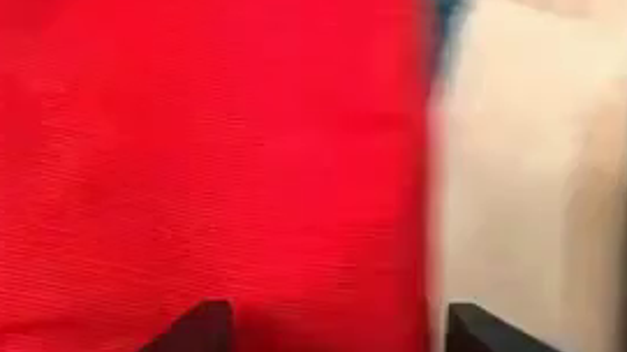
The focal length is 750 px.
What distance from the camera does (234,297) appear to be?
11.0 cm

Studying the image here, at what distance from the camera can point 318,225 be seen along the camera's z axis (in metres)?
0.115

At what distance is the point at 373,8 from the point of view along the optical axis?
0.124 meters

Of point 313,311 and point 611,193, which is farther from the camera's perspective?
point 611,193

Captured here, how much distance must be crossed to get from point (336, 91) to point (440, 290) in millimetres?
38

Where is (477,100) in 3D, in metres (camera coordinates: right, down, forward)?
(0.029, -0.013, 0.136)

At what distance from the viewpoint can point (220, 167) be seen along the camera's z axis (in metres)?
0.113

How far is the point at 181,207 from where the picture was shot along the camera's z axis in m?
0.111

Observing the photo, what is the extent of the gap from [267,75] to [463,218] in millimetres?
43

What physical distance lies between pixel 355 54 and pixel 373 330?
43 millimetres

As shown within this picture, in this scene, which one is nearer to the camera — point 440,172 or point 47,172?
point 47,172

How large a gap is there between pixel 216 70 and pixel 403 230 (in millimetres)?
38

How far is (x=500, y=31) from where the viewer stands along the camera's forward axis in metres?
0.140

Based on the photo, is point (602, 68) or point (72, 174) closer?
point (72, 174)

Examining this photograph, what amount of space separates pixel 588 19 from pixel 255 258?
8.2 centimetres

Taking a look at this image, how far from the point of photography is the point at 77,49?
4.39 inches

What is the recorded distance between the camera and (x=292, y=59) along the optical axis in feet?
0.390

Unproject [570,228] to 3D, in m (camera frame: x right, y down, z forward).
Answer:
(0.046, 0.009, 0.137)

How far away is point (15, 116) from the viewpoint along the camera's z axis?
4.20 inches

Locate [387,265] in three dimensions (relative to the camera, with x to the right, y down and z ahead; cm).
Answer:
(1.1, 1.4, 11.6)
